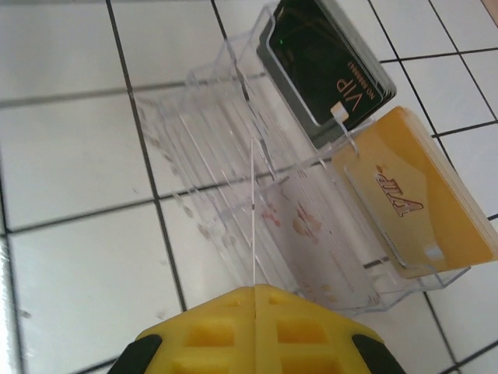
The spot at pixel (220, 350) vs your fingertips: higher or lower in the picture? lower
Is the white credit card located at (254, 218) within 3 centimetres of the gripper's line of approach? nope
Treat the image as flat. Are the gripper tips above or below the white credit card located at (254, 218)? below
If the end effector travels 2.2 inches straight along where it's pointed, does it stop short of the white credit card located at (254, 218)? yep
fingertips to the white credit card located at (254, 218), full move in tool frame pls right: 0.2 centimetres / down: 5.3 centimetres / forward: 13.5 centimetres
